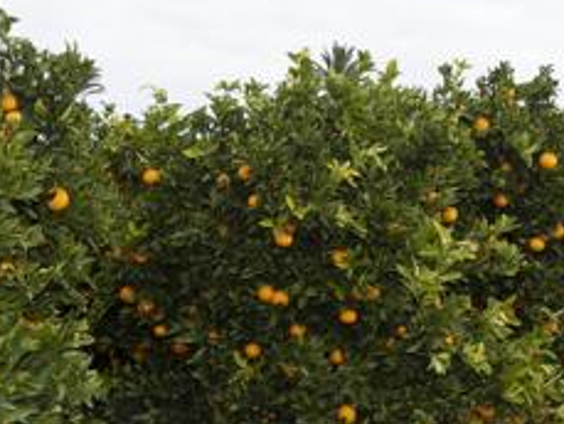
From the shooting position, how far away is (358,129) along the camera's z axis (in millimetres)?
5510

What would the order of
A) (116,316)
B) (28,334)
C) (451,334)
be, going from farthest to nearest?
(116,316) → (451,334) → (28,334)

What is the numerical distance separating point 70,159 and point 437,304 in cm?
186

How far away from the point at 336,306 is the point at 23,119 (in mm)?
1913

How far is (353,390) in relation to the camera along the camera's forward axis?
5372 millimetres

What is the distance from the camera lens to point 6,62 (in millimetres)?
4281

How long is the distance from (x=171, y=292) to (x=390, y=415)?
121 cm

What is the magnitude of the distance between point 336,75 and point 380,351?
130 centimetres

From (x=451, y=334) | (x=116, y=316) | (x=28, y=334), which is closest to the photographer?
(x=28, y=334)

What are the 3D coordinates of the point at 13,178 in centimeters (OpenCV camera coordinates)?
(-78, -10, 345)

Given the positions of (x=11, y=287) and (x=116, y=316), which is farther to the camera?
(x=116, y=316)

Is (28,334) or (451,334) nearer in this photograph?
(28,334)

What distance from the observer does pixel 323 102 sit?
5.62 metres

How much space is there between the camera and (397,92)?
5.83 metres

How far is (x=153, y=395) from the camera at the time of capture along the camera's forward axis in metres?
5.96

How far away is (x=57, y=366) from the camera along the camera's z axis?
3.69 metres

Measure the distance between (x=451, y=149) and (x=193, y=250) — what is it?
132cm

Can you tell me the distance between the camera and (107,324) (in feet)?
20.7

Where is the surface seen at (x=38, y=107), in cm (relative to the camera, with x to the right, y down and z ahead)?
(-85, -36, 414)

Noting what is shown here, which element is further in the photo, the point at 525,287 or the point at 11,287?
the point at 525,287

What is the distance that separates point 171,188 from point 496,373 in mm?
1740

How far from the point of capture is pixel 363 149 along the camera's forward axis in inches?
211

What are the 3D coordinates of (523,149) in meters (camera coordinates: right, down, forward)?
(1.22, -0.32, 6.25)
